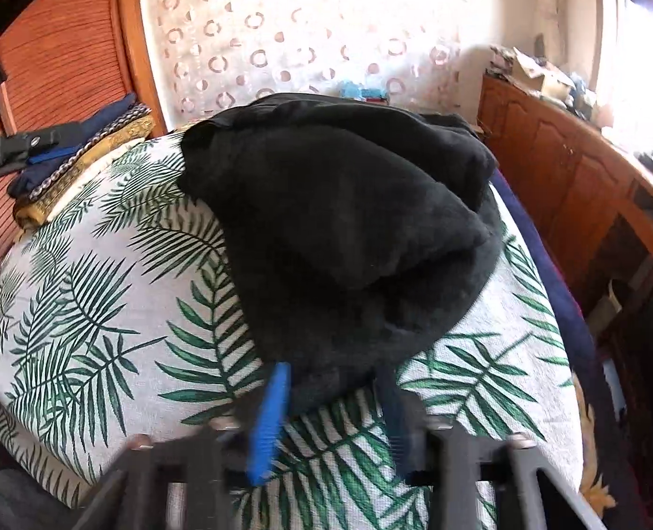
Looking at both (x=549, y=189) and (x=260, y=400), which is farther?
(x=549, y=189)

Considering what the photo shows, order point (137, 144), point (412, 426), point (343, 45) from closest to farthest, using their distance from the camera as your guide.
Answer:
point (412, 426), point (137, 144), point (343, 45)

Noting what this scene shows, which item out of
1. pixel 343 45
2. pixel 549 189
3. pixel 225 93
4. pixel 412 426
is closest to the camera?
pixel 412 426

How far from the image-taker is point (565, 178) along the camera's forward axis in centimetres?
91.7

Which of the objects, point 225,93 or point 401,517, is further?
point 225,93

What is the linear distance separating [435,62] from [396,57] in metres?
0.27

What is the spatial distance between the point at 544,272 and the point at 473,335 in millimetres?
533

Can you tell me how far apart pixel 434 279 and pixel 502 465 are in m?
0.13

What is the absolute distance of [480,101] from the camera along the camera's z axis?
1662mm

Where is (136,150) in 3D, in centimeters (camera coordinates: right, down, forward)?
(-33.1, -20.9, 40.3)

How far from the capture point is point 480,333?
17.2cm

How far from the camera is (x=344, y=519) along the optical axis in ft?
0.33

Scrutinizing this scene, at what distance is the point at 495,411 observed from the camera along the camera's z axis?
0.14 metres

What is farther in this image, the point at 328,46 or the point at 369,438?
the point at 328,46

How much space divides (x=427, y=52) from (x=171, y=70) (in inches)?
73.55

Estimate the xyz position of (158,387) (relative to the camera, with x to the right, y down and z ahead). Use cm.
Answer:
(-10.6, 7.3, 14.9)

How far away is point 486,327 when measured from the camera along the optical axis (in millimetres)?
175

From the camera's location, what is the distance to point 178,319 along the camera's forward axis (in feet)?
0.60

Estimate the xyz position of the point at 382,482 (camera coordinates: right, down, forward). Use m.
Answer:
(0.028, 0.107, 0.114)

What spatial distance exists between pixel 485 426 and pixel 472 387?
0.03 metres

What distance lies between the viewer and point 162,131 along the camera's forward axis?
1.95 metres

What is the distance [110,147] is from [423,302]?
1.620ft

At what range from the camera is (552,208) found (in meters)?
1.03
